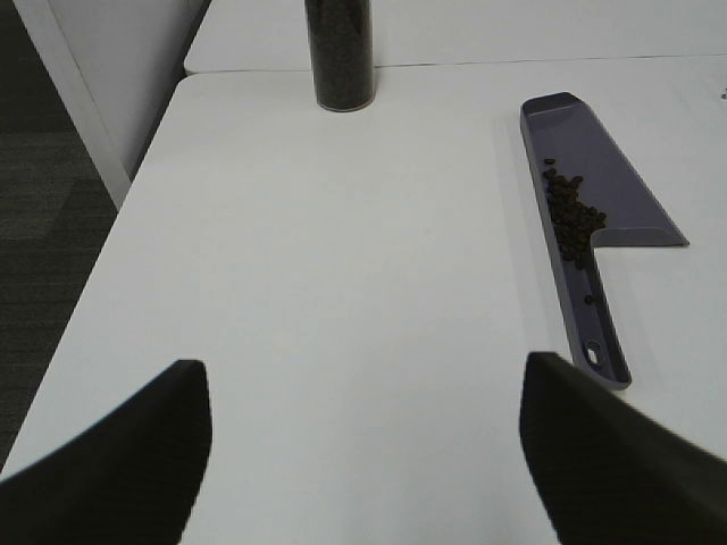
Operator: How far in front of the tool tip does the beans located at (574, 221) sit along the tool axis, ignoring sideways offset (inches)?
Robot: 13.9in
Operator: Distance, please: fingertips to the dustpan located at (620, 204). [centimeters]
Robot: 44.5cm
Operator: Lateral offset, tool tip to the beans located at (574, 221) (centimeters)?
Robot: right by 18.7cm
